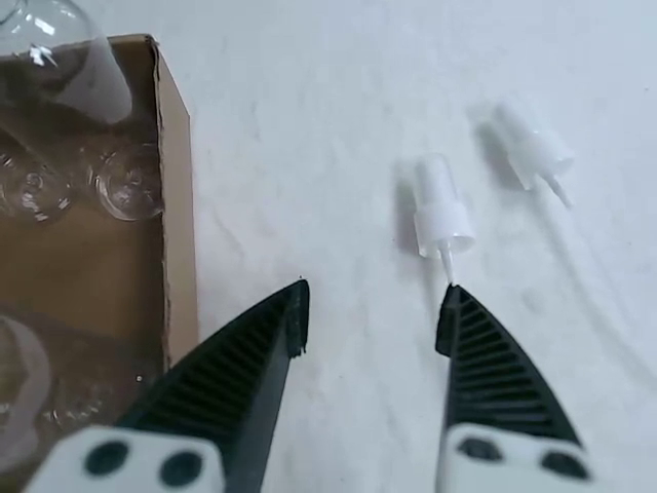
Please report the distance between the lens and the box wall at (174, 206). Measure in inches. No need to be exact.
7 inches
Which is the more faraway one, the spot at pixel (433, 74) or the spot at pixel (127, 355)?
The spot at pixel (433, 74)
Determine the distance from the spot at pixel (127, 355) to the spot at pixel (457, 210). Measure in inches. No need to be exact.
6 inches
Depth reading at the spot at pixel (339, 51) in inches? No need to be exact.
10 inches
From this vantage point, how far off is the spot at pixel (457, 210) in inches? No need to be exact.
7 inches
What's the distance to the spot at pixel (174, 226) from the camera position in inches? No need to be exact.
6 inches
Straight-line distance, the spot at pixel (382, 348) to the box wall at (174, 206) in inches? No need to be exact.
4 inches
